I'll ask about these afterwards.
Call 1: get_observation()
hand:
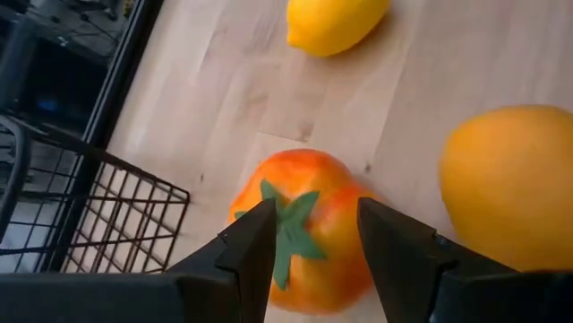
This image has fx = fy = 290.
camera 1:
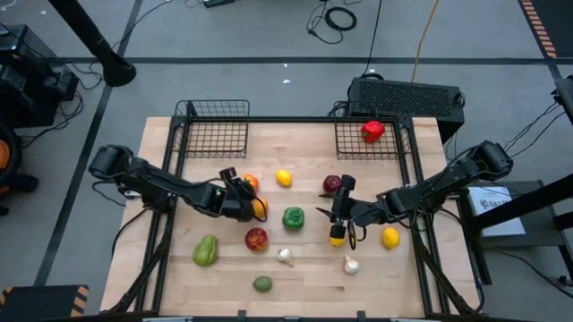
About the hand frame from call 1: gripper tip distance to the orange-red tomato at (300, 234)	15 mm
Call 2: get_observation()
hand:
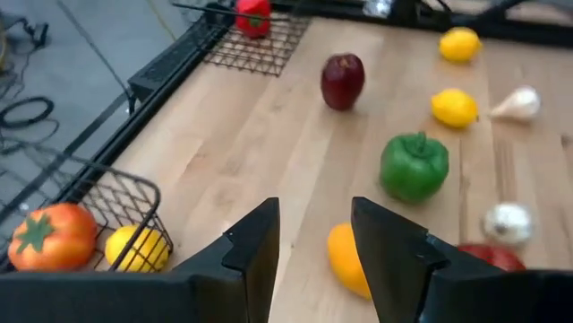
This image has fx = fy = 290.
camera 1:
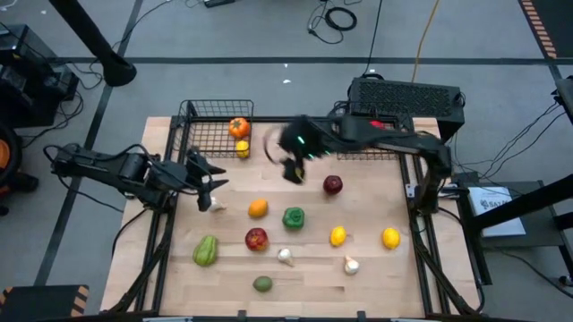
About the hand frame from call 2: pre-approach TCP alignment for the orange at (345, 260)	right 46 mm, down 133 mm
